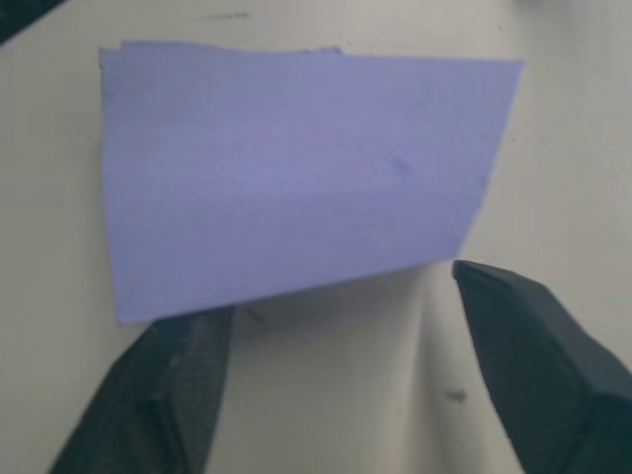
(1) What distance is pixel (437, 333) from the camera at?
Solution: about 11.6 cm
(2) What distance is pixel (424, 456) from the camera at?
Solution: about 10.2 cm
(3) What distance is pixel (495, 285) from the camera at?
Solution: about 8.2 cm
(4) What distance is pixel (413, 313) from the camera at?
Solution: about 11.5 cm
(5) What distance is pixel (273, 343) from the camera at?
Solution: about 9.6 cm
(6) What distance is pixel (458, 411) from the camera at?
Solution: about 10.9 cm
(7) Guess how far pixel (444, 348) is from the lens.
Solution: about 11.5 cm
